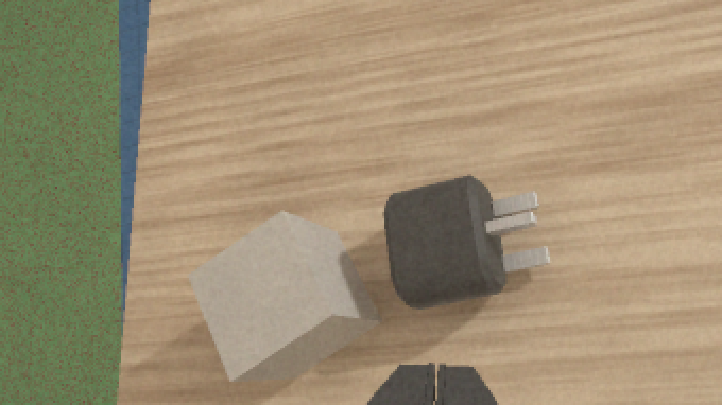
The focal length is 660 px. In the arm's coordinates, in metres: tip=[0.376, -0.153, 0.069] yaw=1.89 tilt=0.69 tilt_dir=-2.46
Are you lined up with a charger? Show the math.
Charger: at (455, 242)
Going straight down, the gripper lands at: (527, 370)
Offset right in the image ≈ -0.019 m
Offset up in the image ≈ 0.043 m
Image right, in the arm's axes = (cos(yaw), sin(yaw)) = (cos(1.89), sin(1.89)) = (-0.314, 0.949)
Image up, in the arm's axes = (-sin(yaw), cos(yaw)) = (-0.949, -0.314)
Move = offset right × image right + offset up × image up = -0.019 × (-0.314, 0.949) + 0.043 × (-0.949, -0.314) = (-0.035, -0.032) m
New position = tip + move = (0.376, -0.153) + (-0.035, -0.032) = (0.341, -0.185) m
Distance to move = √((-0.035)² + (-0.032)²) = 0.047 m
Lined up (within 0.02 m)? 0.047 ≥ 0.02, so no
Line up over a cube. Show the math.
Cube: at (283, 300)
Going straight down, the gripper lands at: (527, 370)
Offset right in the image ≈ -0.080 m
Offset up in the image ≈ 0.022 m
Image right, in the arm's axes = (cos(yaw), sin(yaw)) = (cos(1.89), sin(1.89)) = (-0.314, 0.949)
Image up, in the arm's axes = (-sin(yaw), cos(yaw)) = (-0.949, -0.314)
Move = offset right × image right + offset up × image up = -0.080 × (-0.314, 0.949) + 0.022 × (-0.949, -0.314) = (0.004, -0.083) m
New position = tip + move = (0.376, -0.153) + (0.004, -0.083) = (0.380, -0.236) m
Distance to move = √(0.004² + (-0.083)²) = 0.083 m
Lined up already (within 0.02 m)? 0.083 ≥ 0.02, so no
